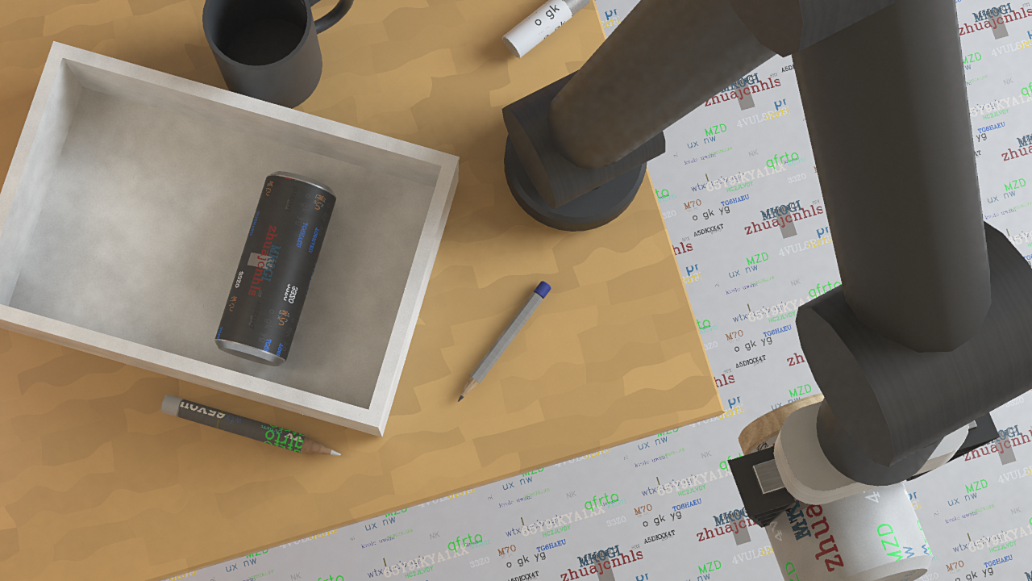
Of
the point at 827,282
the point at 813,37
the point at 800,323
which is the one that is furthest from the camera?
the point at 827,282

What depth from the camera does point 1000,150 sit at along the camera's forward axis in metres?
2.261

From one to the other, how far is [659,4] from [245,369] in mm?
581

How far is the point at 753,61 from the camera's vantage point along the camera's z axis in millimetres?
749

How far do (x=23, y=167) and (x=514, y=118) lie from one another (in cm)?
34.7

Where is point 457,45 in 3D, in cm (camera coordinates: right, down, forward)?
(-4.5, -18.7, 131.0)

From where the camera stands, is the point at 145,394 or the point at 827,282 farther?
the point at 827,282

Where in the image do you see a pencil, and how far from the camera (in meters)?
[506,337], 1.264 meters

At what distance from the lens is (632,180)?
126.1 centimetres

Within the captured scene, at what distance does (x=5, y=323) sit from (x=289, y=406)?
0.681ft

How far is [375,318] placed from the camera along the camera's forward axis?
1.268 meters

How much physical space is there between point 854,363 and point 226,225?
0.659 m

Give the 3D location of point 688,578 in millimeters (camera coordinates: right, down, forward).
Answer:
(215, 361, 2147)

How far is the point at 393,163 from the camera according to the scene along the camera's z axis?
1.250 m

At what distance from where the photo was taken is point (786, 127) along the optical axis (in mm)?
2254

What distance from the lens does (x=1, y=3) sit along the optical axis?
1.301 m

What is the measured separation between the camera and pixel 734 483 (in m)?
2.170

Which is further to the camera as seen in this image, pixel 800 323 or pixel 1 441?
pixel 1 441
